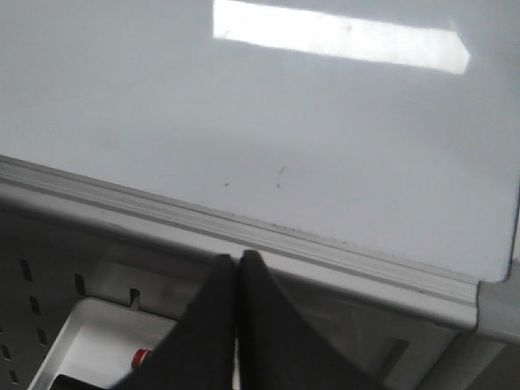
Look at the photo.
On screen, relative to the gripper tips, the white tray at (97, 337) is lower.
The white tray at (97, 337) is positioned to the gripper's left.
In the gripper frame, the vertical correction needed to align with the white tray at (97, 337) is 15 cm down.
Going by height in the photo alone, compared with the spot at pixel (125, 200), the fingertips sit lower.
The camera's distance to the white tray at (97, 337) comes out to 30 cm.
